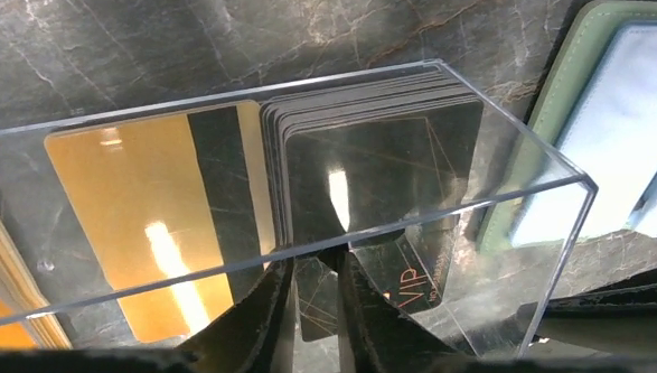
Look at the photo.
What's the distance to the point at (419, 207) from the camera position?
The camera is separated from the point at (419, 207) by 12.7 cm.
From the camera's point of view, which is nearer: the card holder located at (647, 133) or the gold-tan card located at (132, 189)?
In the comparison between the card holder located at (647, 133) and the gold-tan card located at (132, 189), the closer to the camera is the gold-tan card.
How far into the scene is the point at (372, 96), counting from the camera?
The point at (372, 96) is at a depth of 13.2 cm.
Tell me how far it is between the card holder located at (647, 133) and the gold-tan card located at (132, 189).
The segment joining the card holder located at (647, 133) and the gold-tan card located at (132, 189) has a length of 18.1 cm.
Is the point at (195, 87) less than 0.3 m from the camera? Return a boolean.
true
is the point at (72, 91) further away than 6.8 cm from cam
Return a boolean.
true
